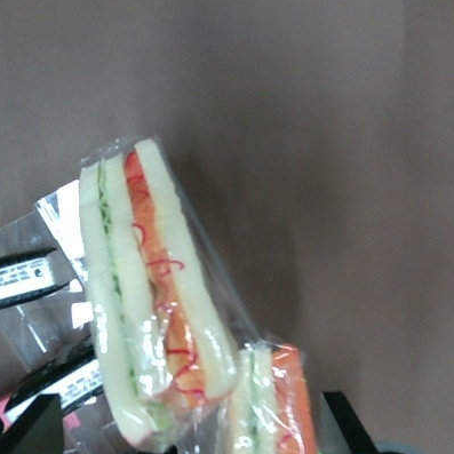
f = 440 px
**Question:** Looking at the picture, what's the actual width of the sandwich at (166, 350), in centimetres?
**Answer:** 4.9

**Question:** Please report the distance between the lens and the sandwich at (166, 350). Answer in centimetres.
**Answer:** 17.0

